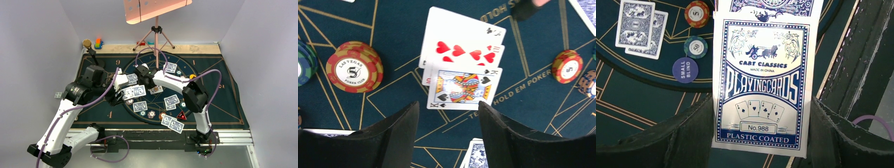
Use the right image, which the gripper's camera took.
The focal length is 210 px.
The z-distance from the camera to the teal chip near [696, 47] is 372 millimeters.
Side to side, the width of the dark-blue disc near [685, 69] is about 48 millimeters.
In the real scene, the dark-blue disc near [685, 69] and the orange chip near [697, 13] are separated by 103 millimeters, point to point.
The image puts the dark-blue disc near [685, 69] at a depth of 376 millimeters.
